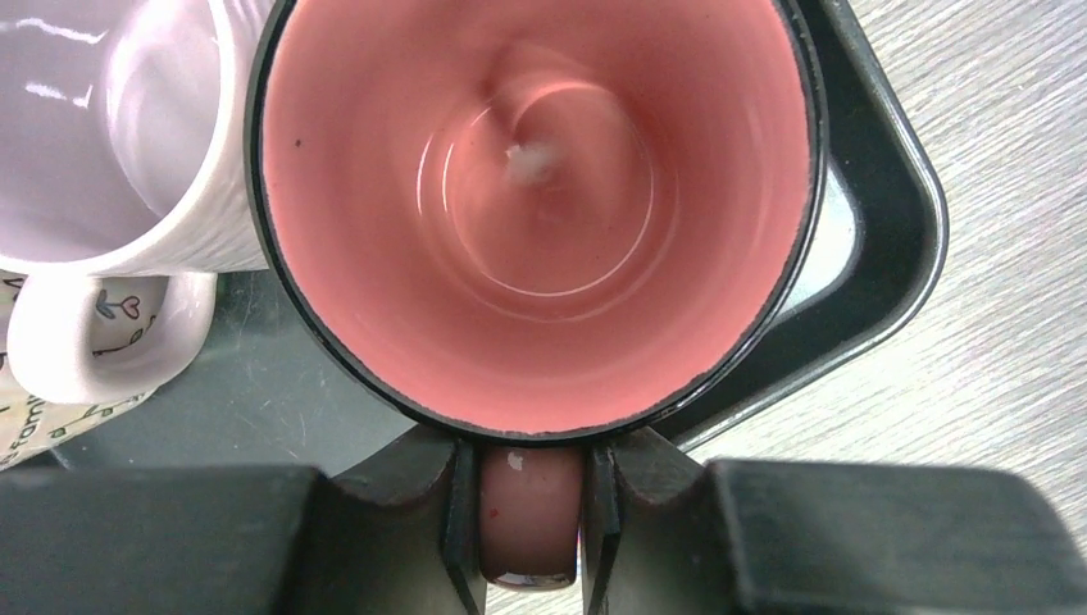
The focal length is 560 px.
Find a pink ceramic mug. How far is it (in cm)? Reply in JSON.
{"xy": [533, 163], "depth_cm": 13.0}
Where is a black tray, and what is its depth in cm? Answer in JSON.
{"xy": [262, 406], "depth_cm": 21.6}
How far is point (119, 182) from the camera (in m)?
0.189
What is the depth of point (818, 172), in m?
0.082
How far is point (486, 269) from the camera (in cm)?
13.2
